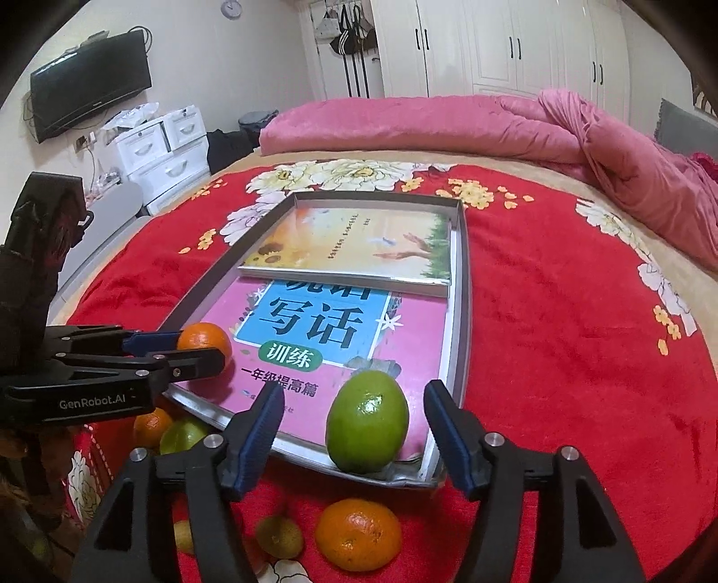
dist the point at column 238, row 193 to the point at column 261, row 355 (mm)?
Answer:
Straight line: 374 mm.
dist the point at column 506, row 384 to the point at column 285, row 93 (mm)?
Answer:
Straight line: 3125 mm.
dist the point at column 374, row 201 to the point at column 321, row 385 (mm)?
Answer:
Straight line: 243 mm.
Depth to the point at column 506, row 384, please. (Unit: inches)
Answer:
Approximately 6.1 in.
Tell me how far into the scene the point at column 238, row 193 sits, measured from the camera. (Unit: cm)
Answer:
Close to 43.3 cm.
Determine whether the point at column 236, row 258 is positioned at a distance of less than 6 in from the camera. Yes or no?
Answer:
no
